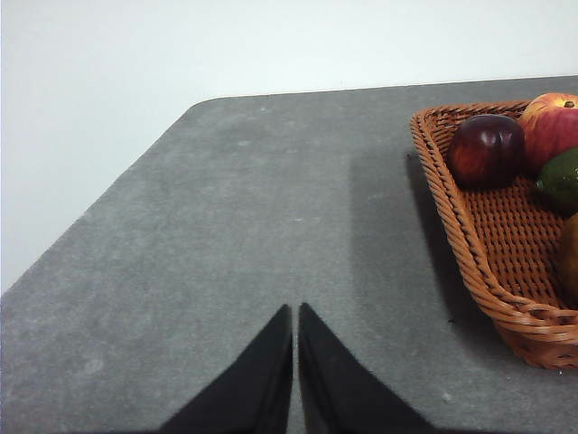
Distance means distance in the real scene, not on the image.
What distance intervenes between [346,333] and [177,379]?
107 mm

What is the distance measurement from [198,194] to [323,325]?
0.356 meters

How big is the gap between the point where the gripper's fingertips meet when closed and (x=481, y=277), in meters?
0.125

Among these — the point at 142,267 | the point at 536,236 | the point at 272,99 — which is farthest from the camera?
the point at 272,99

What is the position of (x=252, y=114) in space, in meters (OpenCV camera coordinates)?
(-0.072, -0.170, 0.677)

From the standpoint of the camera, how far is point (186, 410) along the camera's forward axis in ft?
0.236

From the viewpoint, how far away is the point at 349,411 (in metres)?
0.071

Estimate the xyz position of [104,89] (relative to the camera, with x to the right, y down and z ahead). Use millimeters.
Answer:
(-347, -231, 747)

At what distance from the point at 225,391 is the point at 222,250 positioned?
27.7 cm

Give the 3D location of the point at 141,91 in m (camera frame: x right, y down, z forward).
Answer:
(-0.278, -0.226, 0.741)

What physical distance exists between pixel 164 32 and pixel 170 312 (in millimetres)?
564

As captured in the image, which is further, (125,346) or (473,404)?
(125,346)

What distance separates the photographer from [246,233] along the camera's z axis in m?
0.369

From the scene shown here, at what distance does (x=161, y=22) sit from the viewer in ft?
2.248

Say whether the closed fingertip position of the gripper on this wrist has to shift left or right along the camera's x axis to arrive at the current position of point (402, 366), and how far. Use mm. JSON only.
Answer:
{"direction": "right", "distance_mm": 61}

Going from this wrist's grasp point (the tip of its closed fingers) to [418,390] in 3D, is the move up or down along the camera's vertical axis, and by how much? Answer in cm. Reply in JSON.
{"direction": "down", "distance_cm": 6.5}

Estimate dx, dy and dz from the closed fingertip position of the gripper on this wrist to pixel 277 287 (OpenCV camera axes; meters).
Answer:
(-0.015, 0.022, 0.182)

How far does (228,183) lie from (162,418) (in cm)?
27.3

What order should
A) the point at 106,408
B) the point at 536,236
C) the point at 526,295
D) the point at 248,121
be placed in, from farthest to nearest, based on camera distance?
the point at 248,121 > the point at 536,236 > the point at 526,295 > the point at 106,408

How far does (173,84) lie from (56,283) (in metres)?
0.489

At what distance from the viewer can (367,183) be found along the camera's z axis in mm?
425

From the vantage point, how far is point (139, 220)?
16.00 inches

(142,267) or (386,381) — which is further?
(142,267)

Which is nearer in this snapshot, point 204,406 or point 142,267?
point 204,406

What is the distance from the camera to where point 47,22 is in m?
0.698

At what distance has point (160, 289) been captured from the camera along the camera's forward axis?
31.5cm

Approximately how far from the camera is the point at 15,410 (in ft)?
0.779
